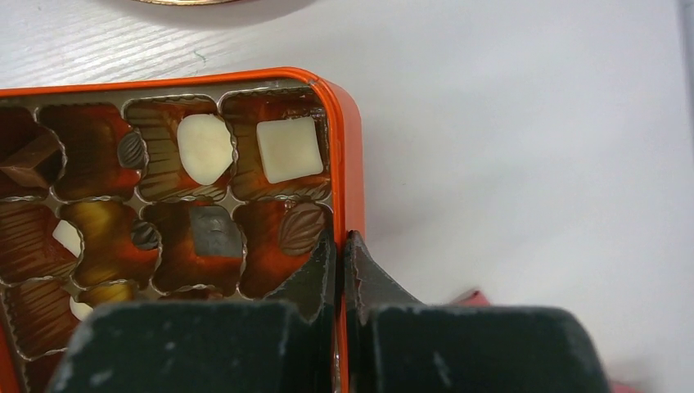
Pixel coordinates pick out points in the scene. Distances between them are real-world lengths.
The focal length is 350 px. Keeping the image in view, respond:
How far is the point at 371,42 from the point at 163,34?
0.474ft

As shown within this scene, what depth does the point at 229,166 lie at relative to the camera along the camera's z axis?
158 mm

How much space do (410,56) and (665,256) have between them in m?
0.325

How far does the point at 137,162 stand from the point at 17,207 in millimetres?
65

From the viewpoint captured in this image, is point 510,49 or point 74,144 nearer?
point 74,144

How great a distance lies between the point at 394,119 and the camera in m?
0.274

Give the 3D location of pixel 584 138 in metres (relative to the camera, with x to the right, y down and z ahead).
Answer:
(0.210, -0.052, 0.308)

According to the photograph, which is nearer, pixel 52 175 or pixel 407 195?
pixel 52 175

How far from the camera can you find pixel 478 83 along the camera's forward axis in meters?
0.282

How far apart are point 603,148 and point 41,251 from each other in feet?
1.369

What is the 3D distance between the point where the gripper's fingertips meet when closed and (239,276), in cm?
5.4

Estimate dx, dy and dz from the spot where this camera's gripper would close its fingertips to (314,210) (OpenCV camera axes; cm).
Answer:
(-1.2, -1.1, 1.2)

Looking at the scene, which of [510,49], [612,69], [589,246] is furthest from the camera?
[589,246]

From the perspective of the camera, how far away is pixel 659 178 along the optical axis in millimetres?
331

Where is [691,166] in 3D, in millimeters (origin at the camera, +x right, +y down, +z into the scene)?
(333, -30, 338)

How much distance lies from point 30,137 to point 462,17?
285 millimetres

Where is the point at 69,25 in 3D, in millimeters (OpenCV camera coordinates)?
(-177, -110, 225)

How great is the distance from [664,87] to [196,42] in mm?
399

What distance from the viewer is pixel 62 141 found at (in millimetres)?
161

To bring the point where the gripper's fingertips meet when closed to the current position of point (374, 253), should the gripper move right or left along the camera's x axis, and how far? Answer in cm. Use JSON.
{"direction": "right", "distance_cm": 2.5}

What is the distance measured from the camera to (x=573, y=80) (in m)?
0.297

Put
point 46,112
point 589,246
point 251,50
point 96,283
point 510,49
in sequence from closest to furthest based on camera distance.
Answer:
point 46,112 → point 96,283 → point 251,50 → point 510,49 → point 589,246

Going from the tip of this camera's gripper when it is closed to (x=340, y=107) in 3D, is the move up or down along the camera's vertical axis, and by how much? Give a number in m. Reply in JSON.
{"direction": "up", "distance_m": 0.048}

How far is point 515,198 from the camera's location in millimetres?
305

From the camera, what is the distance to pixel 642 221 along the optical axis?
33.5cm

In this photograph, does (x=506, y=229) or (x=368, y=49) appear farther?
(x=506, y=229)

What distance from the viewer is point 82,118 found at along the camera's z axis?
6.32 inches
